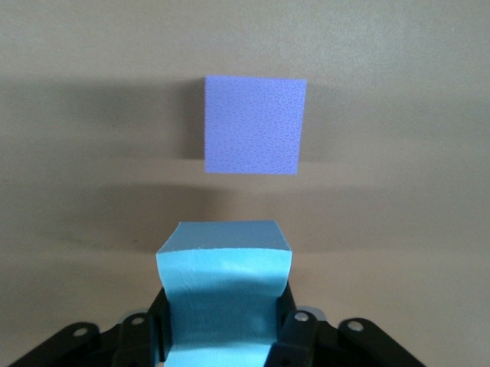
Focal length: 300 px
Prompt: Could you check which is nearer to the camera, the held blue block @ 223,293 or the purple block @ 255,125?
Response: The closer one is the held blue block.

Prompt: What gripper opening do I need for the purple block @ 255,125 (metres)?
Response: 0.06 m wide.

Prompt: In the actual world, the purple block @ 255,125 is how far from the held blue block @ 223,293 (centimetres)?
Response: Roughly 10 cm in a straight line.

